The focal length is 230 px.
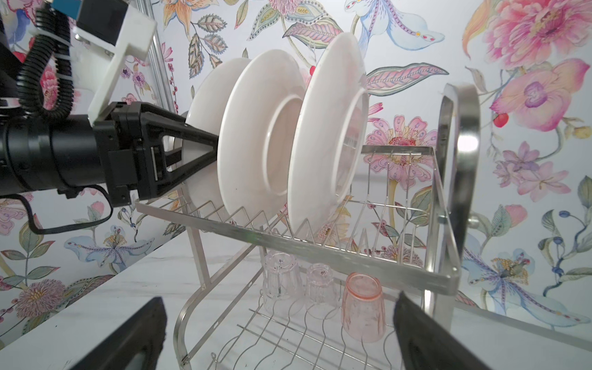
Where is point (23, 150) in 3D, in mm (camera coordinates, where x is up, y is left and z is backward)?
(24, 198, -152)

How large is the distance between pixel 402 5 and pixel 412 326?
502 mm

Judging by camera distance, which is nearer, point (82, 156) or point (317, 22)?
point (82, 156)

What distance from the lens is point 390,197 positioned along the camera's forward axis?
55.4 centimetres

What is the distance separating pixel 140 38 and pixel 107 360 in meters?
0.194

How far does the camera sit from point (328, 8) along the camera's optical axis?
18.53 inches

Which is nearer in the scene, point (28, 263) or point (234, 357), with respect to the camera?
point (234, 357)

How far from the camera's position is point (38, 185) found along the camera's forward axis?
164 mm

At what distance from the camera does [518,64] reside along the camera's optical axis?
384 millimetres

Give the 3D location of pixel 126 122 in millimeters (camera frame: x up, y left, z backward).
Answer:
(47, 135, -172)

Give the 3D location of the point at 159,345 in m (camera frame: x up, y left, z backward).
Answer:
(-0.058, 0.053, -0.088)

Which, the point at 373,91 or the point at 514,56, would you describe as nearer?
the point at 514,56

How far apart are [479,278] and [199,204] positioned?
0.582 meters

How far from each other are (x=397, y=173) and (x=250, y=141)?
1.338 feet

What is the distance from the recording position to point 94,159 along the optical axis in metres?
0.173

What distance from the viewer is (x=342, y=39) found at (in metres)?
0.191

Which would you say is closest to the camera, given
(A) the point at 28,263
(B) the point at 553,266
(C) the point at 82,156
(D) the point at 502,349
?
(C) the point at 82,156

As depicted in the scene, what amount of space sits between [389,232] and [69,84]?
60.4 centimetres

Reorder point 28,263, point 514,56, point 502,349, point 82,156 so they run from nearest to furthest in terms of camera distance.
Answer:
point 82,156 → point 514,56 → point 502,349 → point 28,263

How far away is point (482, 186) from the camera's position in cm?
46.7

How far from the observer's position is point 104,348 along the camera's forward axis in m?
0.064

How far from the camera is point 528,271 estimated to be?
0.483 meters

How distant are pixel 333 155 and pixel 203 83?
154mm
